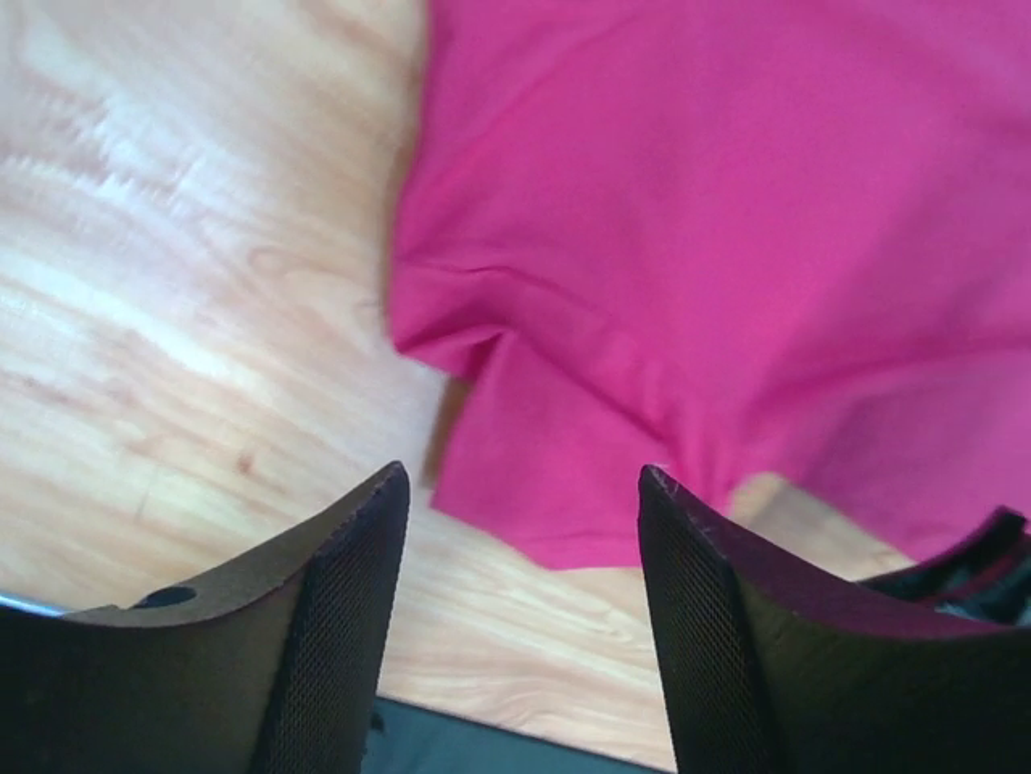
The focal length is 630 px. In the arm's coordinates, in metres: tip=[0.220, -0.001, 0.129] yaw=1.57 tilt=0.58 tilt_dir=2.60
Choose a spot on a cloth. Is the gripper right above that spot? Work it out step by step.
Cloth: pixel (714, 237)
Where the gripper would land: (430, 339)
Error right in the picture ≈ 0.129 m
Error up in the picture ≈ 0.035 m
Picture right, in the arm's axes = (cos(yaw), sin(yaw)) = (cos(1.57), sin(1.57)) = (0.001, 1.000)
Picture up, in the arm's axes = (-sin(yaw), cos(yaw)) = (-1.000, 0.001)
Move = error right × picture right + error up × picture up = 0.129 × (0.001, 1.000) + 0.035 × (-1.000, 0.001) = (-0.035, 0.129) m
Target = tip + move = (0.220, -0.001) + (-0.035, 0.129) = (0.185, 0.128) m
Distance to move = √((-0.035)² + 0.129²) = 0.134 m
Lined up (within 0.02 m)? 0.134 ≥ 0.02, so no
